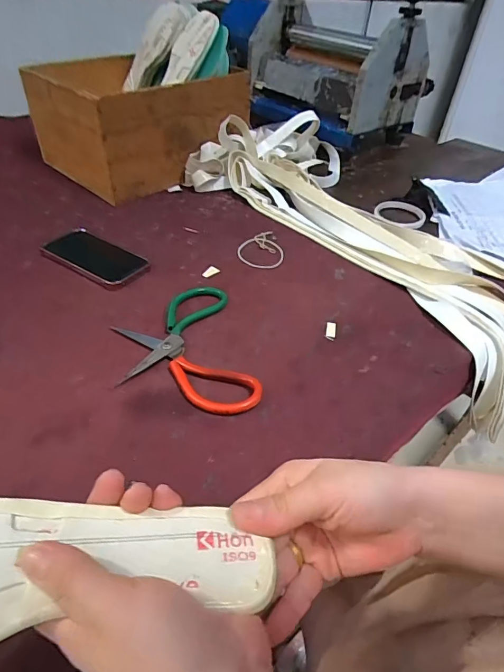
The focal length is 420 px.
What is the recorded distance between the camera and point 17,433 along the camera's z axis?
38.4 cm

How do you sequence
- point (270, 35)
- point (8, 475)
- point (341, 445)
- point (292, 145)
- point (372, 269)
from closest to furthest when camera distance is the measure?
point (8, 475)
point (341, 445)
point (372, 269)
point (292, 145)
point (270, 35)

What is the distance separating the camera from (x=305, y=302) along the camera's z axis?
0.559m

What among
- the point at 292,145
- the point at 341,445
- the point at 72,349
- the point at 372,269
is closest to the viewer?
the point at 341,445

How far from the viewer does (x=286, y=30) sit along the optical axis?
40.57 inches

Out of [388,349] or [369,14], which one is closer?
[388,349]

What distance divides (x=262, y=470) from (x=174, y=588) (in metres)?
0.182

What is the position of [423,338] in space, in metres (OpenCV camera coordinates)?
(0.210, 0.004, 0.518)

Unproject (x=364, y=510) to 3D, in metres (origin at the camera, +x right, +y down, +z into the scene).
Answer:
(0.064, 0.100, 0.242)

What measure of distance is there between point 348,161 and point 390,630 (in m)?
0.857

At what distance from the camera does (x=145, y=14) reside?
95.1 centimetres

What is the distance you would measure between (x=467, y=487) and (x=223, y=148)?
71.3cm

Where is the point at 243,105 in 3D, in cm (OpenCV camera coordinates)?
(-1.7, -43.9, 80.6)

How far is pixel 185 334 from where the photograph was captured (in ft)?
1.598

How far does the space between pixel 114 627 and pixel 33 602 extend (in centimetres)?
4.9

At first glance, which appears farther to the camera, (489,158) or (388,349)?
(489,158)

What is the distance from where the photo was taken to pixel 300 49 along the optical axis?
1.007 m

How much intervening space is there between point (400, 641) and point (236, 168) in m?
0.722

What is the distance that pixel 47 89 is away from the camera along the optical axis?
69.9cm

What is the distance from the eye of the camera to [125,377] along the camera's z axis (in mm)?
434

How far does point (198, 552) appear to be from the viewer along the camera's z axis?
230 mm

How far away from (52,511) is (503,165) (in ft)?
3.682
